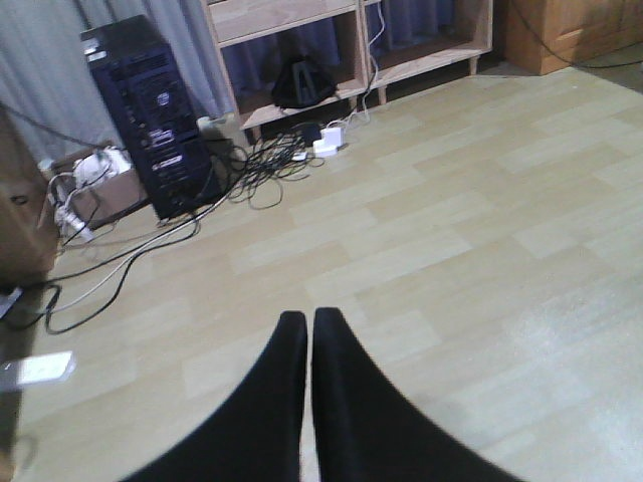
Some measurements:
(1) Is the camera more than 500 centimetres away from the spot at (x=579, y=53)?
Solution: No
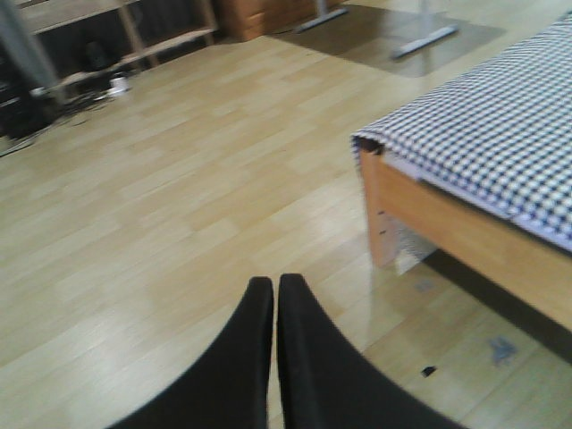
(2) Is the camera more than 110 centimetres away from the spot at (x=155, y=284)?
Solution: Yes
